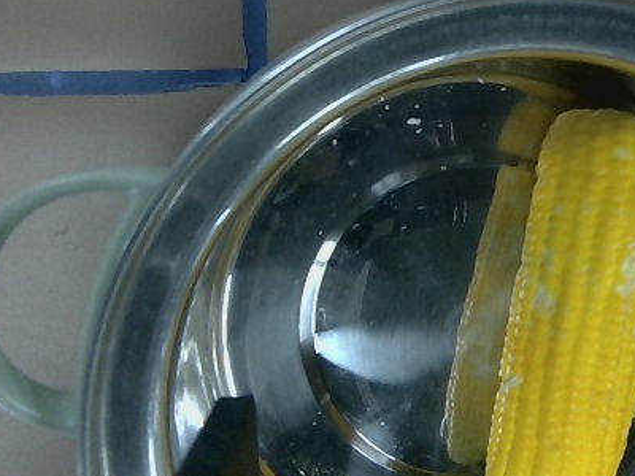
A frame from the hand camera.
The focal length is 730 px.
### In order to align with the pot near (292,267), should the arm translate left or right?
Left

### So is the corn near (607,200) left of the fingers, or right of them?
Right

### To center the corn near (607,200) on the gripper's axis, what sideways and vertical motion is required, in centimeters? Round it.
5 centimeters to the right, 3 centimeters up

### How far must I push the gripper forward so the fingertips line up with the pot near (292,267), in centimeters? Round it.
About 12 centimeters

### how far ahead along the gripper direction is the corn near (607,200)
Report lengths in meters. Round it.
About 0.09 meters

